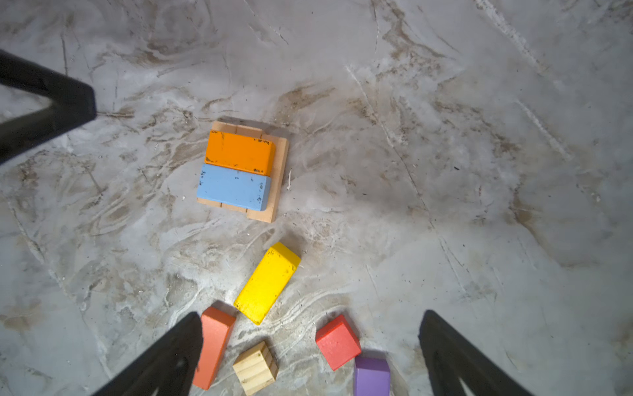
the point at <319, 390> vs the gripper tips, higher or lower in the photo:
lower
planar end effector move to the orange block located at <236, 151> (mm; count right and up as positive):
(-64, +33)
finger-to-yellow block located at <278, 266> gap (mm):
99
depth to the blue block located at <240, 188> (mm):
194
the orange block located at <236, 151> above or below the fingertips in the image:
above
